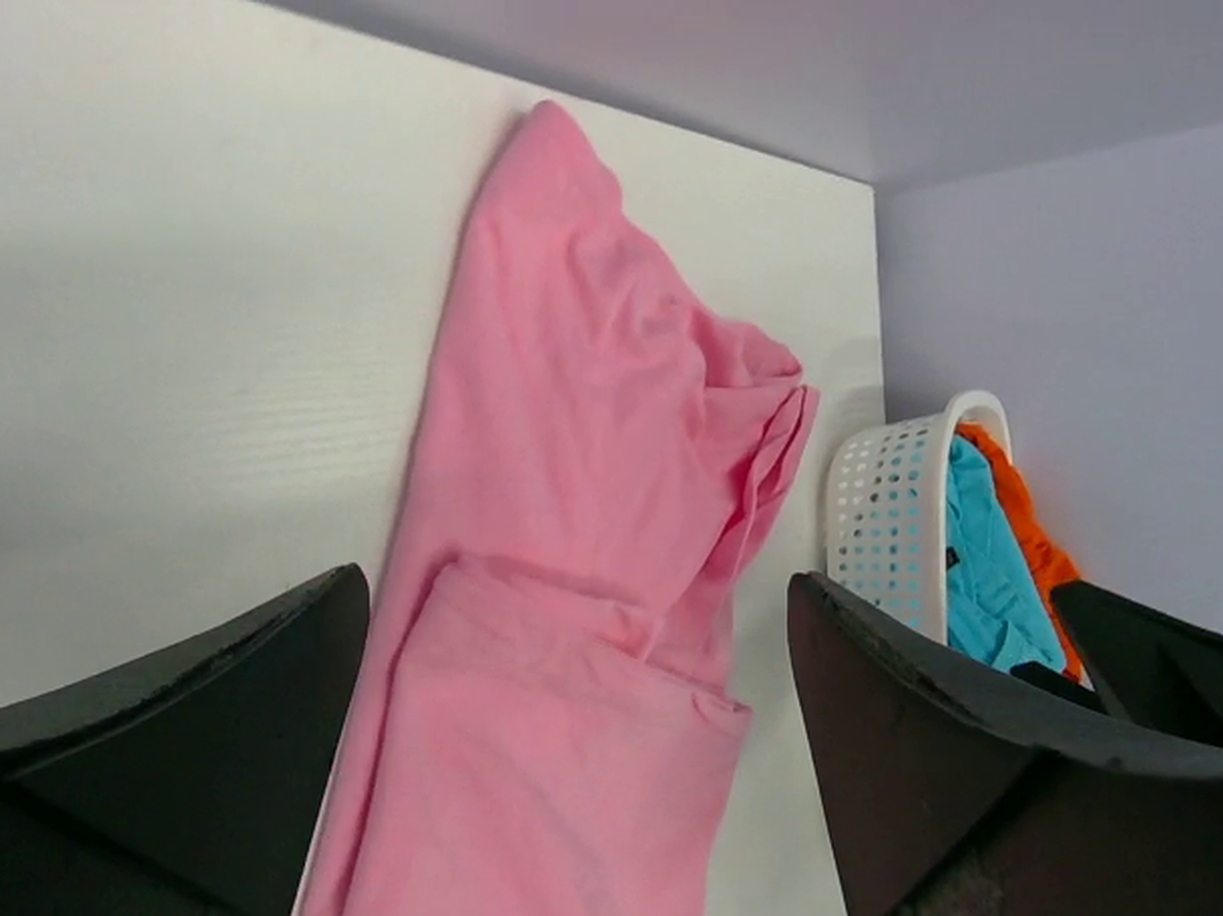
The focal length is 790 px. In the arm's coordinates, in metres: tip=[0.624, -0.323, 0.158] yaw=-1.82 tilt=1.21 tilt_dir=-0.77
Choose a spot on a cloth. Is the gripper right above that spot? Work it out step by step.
Cloth: at (533, 782)
Spot straight below the gripper: (239, 565)
Error right in the image ~ 0.124 m
Error up in the image ~ -0.089 m
Image right, in the arm's axes = (cos(yaw), sin(yaw)) = (cos(-1.82), sin(-1.82)) = (-0.247, -0.969)
Image up, in the arm's axes = (-sin(yaw), cos(yaw)) = (0.969, -0.247)
Move = error right * image right + error up * image up = 0.124 * (-0.247, -0.969) + (-0.089) * (0.969, -0.247) = (-0.117, -0.098) m
Target = tip + move = (0.624, -0.323) + (-0.117, -0.098) = (0.507, -0.421) m
Length of the move = sqrt((-0.117)**2 + (-0.098)**2) = 0.153 m
Lined up (within 0.02 m)? 0.153 >= 0.02, so no
